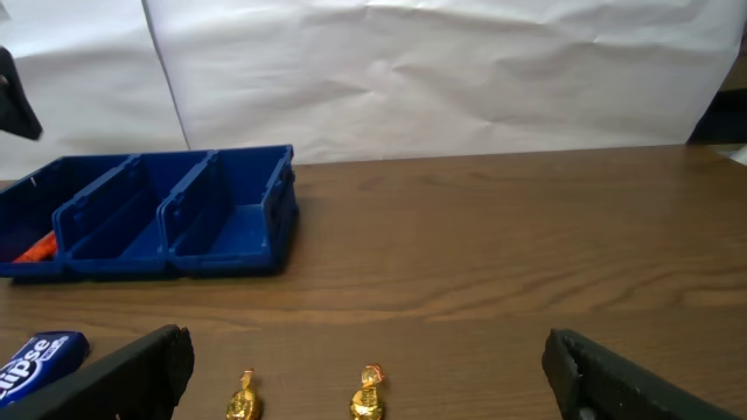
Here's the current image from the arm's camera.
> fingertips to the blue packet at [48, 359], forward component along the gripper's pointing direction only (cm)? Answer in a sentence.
Along the gripper's pointing direction, the blue packet at [48, 359] lies ahead of the fingertips by 11.6 centimeters.
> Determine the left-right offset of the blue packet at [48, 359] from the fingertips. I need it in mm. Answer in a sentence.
To line the gripper up with the blue packet at [48, 359], it needs to move 239 millimeters left.
